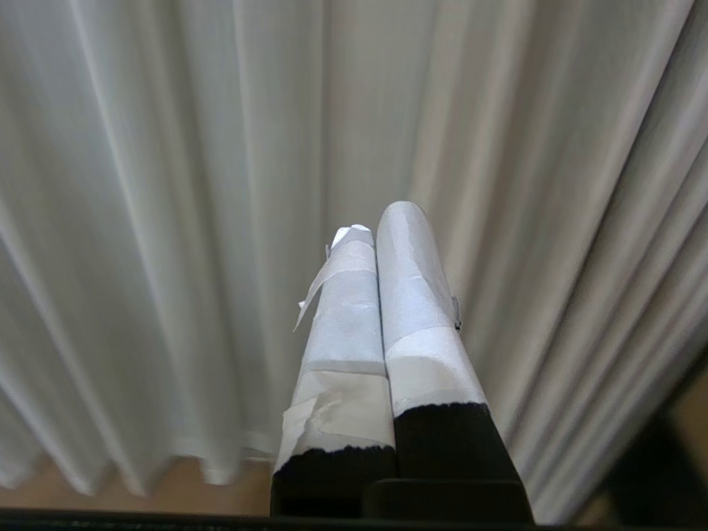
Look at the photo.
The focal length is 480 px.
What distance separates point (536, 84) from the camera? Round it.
48 cm

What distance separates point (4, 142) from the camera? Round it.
57 cm

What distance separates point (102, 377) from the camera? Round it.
85 cm

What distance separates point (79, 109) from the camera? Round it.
56 cm

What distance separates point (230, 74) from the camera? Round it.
55 cm

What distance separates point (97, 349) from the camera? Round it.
82 cm

